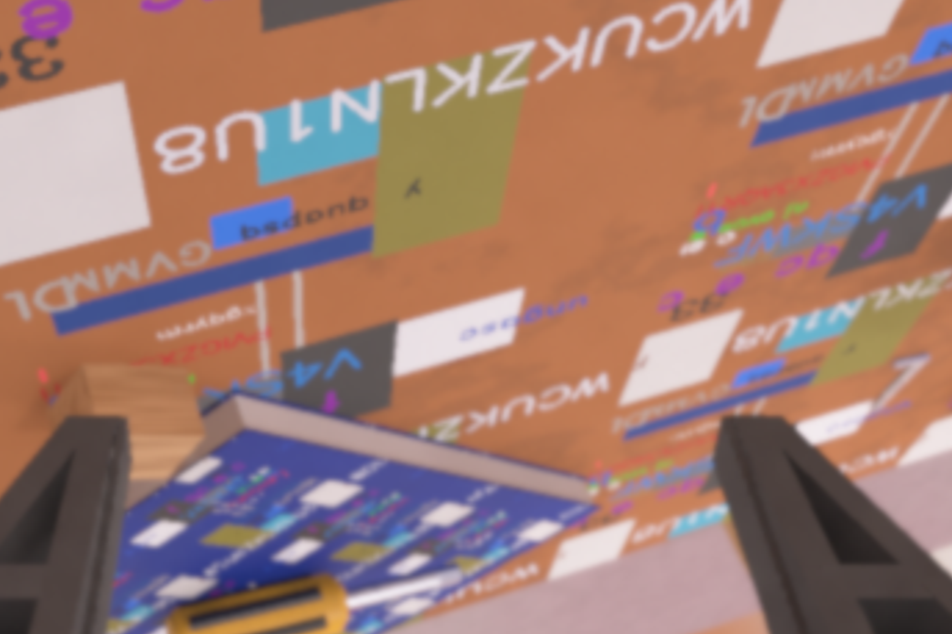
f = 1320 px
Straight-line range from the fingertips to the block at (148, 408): 0.238 m.
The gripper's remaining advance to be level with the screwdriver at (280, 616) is 0.213 m.
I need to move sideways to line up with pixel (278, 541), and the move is 0.022 m to the left.
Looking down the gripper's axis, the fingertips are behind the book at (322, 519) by 0.219 m.
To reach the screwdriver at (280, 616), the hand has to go left.
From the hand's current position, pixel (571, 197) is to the right.
